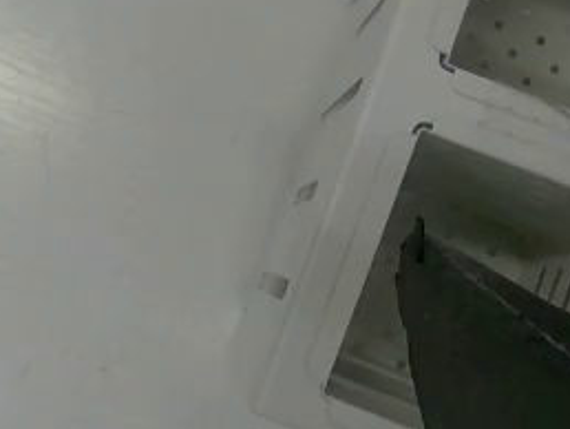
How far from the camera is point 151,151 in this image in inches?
13.94

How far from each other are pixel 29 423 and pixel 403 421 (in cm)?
17.6

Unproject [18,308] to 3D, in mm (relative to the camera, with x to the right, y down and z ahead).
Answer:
(-108, 38, 346)

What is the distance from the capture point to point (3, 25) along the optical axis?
1.148 feet

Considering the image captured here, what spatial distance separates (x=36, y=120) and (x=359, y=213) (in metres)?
0.175

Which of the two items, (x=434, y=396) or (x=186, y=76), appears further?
(x=186, y=76)

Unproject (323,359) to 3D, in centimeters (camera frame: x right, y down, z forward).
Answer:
(0.9, 3.6, 22.7)

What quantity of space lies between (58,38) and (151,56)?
40 millimetres

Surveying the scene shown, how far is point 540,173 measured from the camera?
0.771 feet

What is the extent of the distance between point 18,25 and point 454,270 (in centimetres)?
27.6

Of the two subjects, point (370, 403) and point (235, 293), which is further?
point (235, 293)

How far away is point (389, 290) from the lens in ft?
1.113

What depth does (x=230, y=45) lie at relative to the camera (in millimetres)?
359

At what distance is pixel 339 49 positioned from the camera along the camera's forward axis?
0.341 meters

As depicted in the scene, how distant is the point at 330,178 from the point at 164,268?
0.129m

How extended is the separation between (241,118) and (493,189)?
0.392ft

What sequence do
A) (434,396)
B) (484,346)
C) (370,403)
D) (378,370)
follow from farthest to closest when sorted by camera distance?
(378,370) > (370,403) > (434,396) > (484,346)

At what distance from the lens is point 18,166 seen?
1.142 feet

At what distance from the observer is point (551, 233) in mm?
304

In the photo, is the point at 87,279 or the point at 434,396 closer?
the point at 434,396

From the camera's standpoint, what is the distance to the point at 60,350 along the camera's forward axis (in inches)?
13.66

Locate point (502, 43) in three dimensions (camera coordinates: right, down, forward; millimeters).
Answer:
(84, -67, 346)

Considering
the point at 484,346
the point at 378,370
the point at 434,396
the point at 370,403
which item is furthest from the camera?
the point at 378,370
